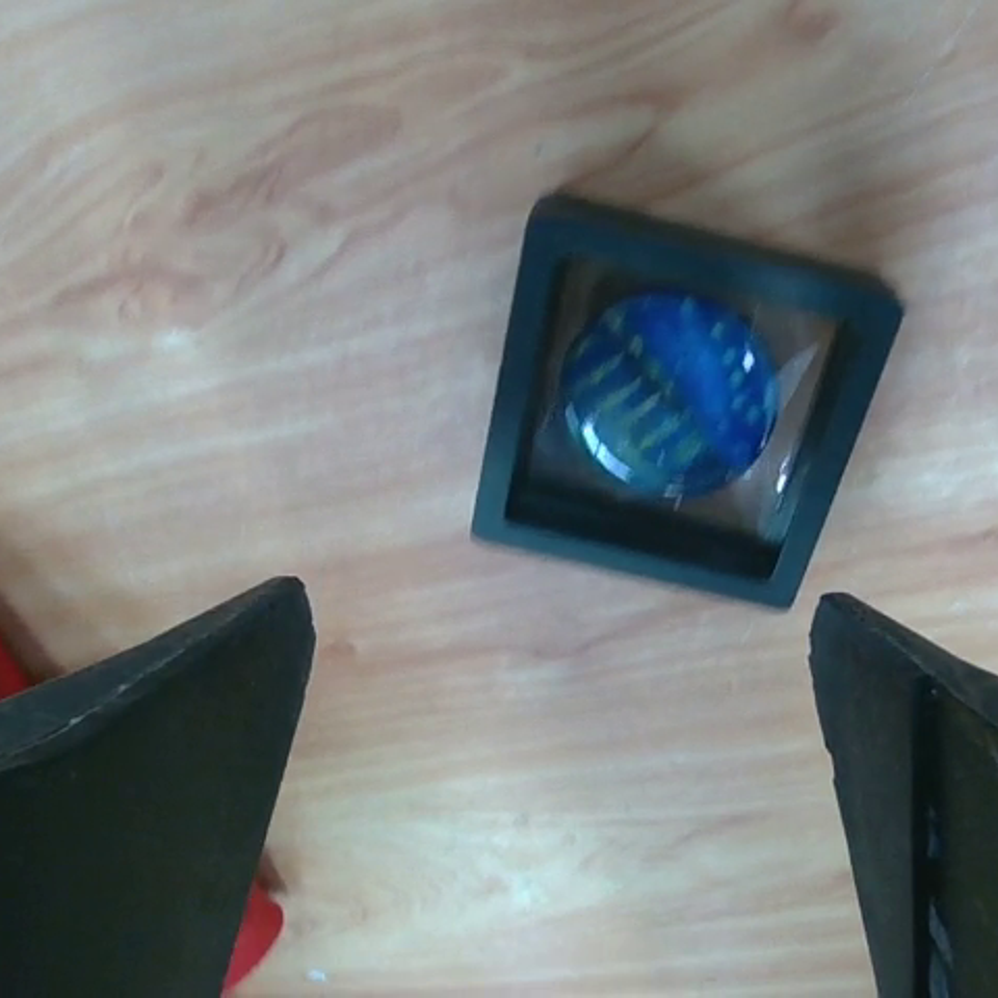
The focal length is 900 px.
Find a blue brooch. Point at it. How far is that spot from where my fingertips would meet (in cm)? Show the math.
Where the fingertips would meet: at (556, 602), depth ≈ 14.9 cm
Blue brooch: at (664, 379), depth ≈ 17.5 cm
Ahead = object depth - fingertip depth = 17.5 - 14.9 = 2.6 cm
Right of the fingertips ≈ 2.0 cm
Down from the fingertips ≈ -4.0 cm
Straight-line distance = √(ahead² + right² + down²) = √(2.6² + 2.0² + (-4.0)²) = 5.2 cm
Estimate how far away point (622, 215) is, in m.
0.174
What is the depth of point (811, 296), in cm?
17.1
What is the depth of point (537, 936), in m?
0.274
